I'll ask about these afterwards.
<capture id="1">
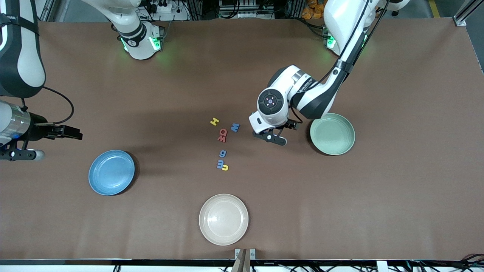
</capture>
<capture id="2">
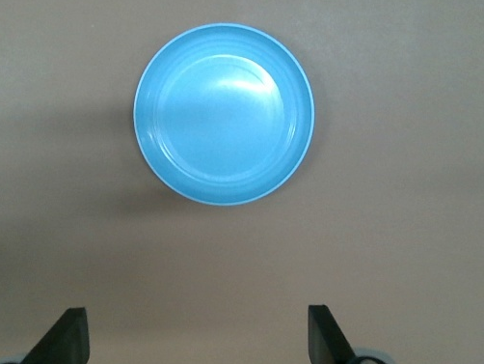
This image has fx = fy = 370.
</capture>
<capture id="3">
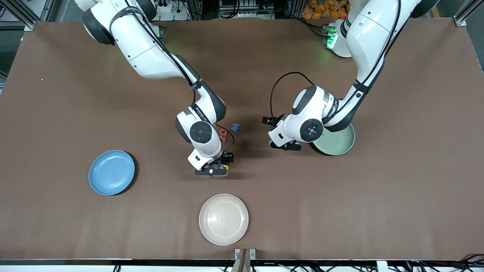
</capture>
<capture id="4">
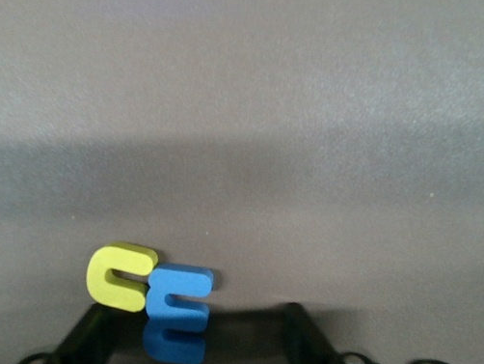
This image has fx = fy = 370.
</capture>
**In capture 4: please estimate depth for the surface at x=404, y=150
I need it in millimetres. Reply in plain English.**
The camera is separated from the surface at x=404, y=150 by 144 millimetres.

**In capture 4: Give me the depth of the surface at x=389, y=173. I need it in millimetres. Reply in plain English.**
Along the camera's viewing axis, the surface at x=389, y=173 is 145 millimetres out.

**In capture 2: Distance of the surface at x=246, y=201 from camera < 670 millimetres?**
yes

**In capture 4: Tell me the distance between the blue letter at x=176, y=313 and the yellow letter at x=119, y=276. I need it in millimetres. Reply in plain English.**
The segment joining the blue letter at x=176, y=313 and the yellow letter at x=119, y=276 has a length of 28 millimetres.

